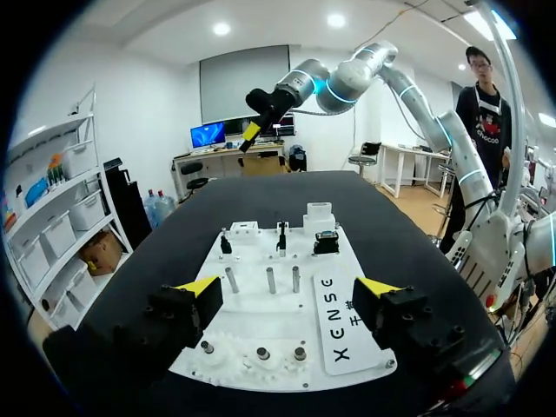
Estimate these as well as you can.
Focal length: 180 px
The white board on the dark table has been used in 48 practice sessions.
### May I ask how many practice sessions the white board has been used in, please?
48 practice sessions

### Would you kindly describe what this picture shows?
A wide-angle view of a bright workspace shows a white board with metal pegs and small parts on a dark table, with a silver robot arm, storage shelves and desks around it.

### For this image, determine the depth of the point at <298, 343>.
0.15 m

### What distance is there between the point at <229, 160> and the point at <407, 192>?
2.97 m

### Estimate the distance that separates the board at pixel <261, 321> and the point at <348, 320>.
0.10 m

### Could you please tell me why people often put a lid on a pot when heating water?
A lid keeps the heat in, so the water boils sooner.

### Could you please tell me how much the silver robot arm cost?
I'm sorry, but the price of the robot arm can't be told from a photo.

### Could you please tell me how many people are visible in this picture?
One person

